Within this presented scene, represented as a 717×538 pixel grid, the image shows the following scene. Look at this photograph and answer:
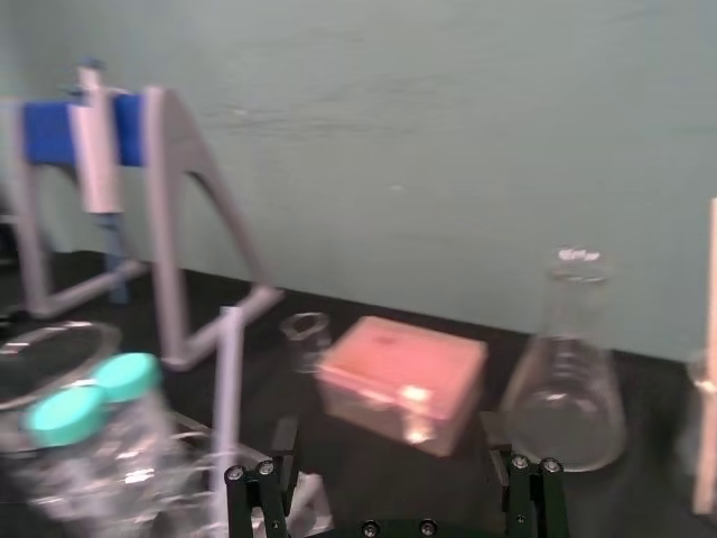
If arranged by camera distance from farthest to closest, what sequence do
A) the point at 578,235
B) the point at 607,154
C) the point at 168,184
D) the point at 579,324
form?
the point at 578,235
the point at 607,154
the point at 168,184
the point at 579,324

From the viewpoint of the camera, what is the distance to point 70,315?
0.61m

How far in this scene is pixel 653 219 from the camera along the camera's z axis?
58.1 centimetres

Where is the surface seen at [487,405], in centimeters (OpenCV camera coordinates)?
(10.7, 11.1, 37.8)

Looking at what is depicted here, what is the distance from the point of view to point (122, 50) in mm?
908

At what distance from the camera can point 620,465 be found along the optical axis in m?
0.31

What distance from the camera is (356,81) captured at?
0.69 metres

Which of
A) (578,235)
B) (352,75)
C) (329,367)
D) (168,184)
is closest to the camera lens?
(329,367)

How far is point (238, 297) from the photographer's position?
1.968 feet

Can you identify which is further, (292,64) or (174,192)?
(292,64)

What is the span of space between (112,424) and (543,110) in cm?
59.5

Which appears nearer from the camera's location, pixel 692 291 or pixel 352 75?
pixel 692 291

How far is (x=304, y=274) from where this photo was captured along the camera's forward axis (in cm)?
96.4

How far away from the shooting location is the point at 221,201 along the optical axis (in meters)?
0.48

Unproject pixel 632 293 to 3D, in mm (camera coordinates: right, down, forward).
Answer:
(394, 25, 641)

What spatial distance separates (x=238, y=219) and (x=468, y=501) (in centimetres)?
36.8

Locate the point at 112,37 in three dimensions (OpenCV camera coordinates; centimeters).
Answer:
(-51.8, -49.4, 90.4)

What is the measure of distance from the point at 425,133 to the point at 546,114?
177 mm

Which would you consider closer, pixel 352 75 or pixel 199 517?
pixel 199 517

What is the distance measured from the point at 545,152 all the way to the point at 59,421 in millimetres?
613

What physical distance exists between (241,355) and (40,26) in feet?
3.38

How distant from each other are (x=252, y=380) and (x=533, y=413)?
0.866ft

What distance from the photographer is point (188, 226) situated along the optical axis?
41.91 inches
